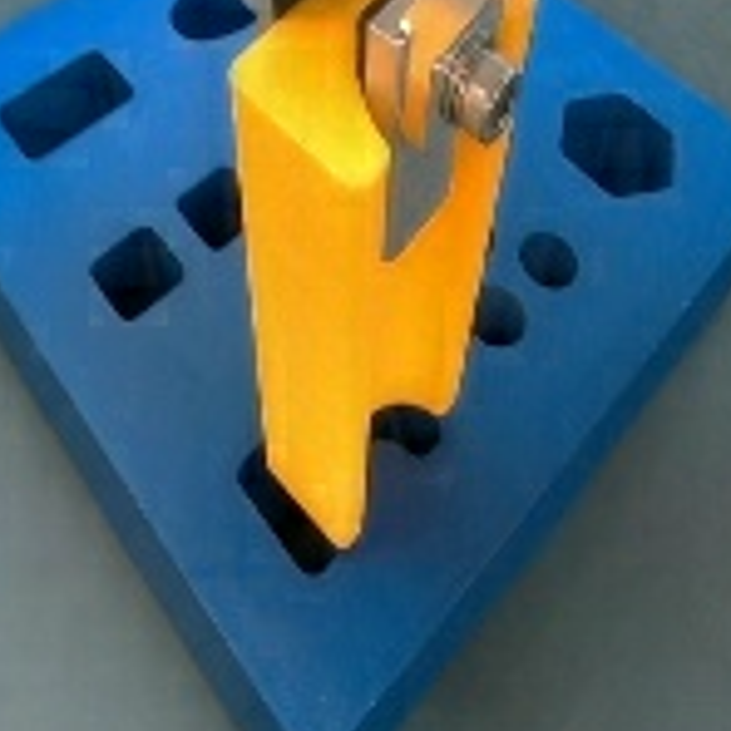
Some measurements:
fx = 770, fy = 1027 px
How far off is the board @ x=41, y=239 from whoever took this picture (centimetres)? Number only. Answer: 23.4
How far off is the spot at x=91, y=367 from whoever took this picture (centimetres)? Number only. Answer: 21.5
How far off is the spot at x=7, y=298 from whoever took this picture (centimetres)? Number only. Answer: 22.4
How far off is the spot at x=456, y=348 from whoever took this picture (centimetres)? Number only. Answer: 18.9
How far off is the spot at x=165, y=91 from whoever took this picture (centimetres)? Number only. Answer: 27.1
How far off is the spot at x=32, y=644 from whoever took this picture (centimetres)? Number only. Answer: 22.8
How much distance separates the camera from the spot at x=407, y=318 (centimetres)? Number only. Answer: 18.1
